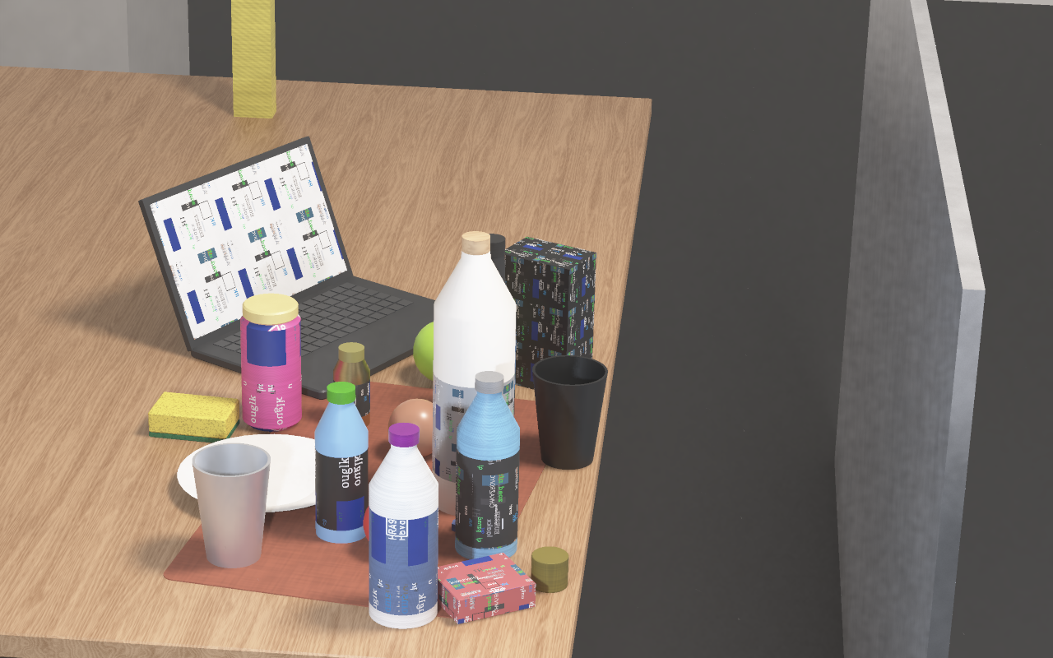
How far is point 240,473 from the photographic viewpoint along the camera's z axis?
267.2cm

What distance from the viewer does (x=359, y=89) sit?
164.43 inches

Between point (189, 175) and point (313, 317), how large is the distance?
61.1 cm

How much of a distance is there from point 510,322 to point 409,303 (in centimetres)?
60.6

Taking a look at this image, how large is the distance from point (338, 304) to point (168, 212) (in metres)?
0.270

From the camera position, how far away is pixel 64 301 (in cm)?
330.7

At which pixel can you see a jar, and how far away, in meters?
[271,362], 2.914 meters

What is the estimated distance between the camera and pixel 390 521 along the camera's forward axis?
8.182ft

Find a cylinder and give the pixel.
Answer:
(549, 569)

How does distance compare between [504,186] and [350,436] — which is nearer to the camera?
[350,436]

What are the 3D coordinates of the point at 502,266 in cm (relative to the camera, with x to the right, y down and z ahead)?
(-2.8, -7.1, 290.9)

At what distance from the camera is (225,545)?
8.637 ft

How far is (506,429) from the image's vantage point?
2626mm

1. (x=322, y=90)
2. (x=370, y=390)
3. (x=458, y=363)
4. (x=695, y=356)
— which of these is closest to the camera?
(x=458, y=363)

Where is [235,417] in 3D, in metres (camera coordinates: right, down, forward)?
(-0.338, 0.103, 2.954)

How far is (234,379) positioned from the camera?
3.091 meters

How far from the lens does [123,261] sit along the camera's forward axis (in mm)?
3444

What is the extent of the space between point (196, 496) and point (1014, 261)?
2914 millimetres

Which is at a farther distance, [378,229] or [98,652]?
[378,229]
